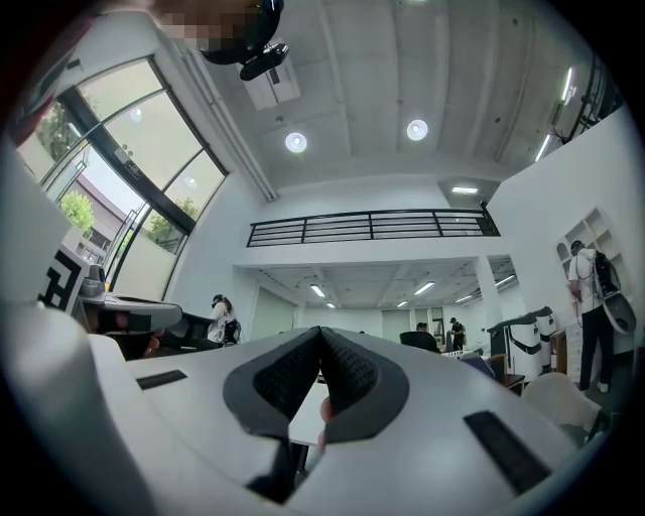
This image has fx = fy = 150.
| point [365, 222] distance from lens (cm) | 319.1 |
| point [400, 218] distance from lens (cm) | 301.2 |
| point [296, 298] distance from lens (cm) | 640.6 |
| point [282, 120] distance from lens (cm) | 308.8 |
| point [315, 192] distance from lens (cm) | 411.8 |
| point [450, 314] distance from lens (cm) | 547.8 |
